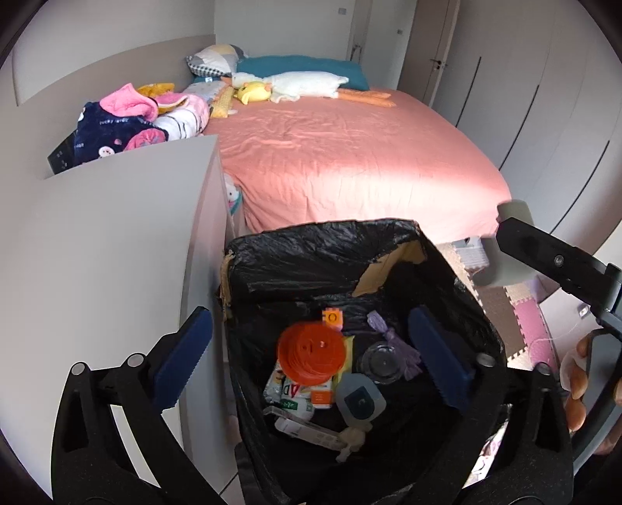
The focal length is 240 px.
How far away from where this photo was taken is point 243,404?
20.2cm

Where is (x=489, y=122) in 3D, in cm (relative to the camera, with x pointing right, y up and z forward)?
(160.3, 113.2, 151.2)

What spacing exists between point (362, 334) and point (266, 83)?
144.5 centimetres

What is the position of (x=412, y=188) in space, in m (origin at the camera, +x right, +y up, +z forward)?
(0.408, 0.241, 0.899)

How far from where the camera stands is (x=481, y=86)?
1.439 meters

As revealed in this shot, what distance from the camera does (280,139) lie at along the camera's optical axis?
0.917 meters

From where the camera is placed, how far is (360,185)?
2.808 ft

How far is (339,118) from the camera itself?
1.136m

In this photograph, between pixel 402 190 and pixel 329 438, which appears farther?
pixel 402 190

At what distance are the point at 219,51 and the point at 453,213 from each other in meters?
1.921

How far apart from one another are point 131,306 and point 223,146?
2.700 ft

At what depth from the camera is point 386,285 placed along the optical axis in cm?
51.3

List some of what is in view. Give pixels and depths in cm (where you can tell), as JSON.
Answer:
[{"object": "blue-grey pouch", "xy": [359, 400], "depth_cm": 33.8}, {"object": "orange lid", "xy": [311, 354]}, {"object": "clear round cup", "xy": [379, 363]}, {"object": "counter", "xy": [96, 240]}, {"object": "bed", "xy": [350, 155], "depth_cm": 89.9}, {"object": "white plush goose", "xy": [303, 84], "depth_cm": 124.9}]

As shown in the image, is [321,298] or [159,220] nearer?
[159,220]

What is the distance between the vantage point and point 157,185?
0.263 m

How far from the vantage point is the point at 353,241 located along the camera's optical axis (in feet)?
1.251

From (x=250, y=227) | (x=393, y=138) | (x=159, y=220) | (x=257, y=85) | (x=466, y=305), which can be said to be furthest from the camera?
(x=257, y=85)

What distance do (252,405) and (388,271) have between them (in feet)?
1.196
